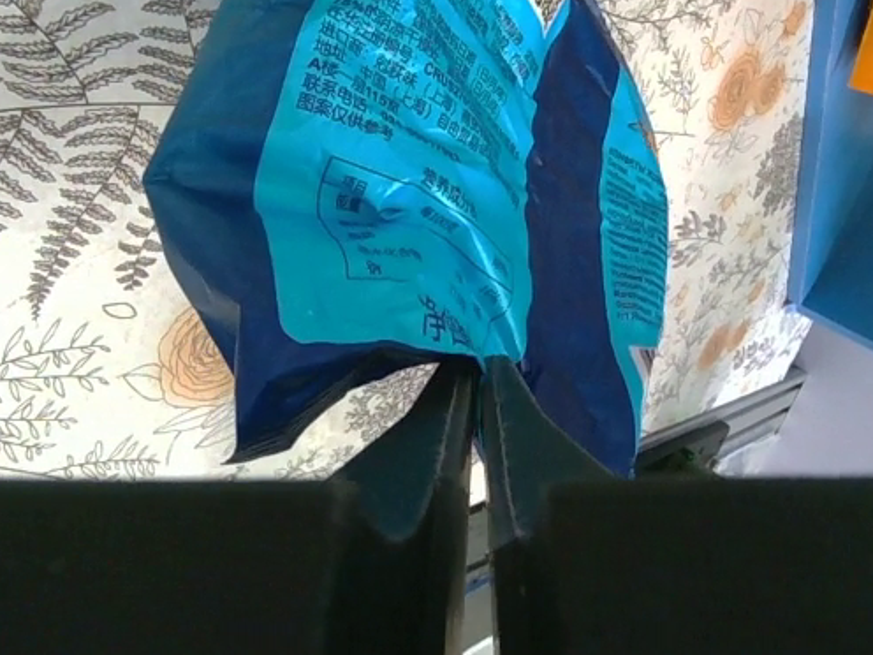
the blue candy bag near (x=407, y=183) L/R of the fingertips	left
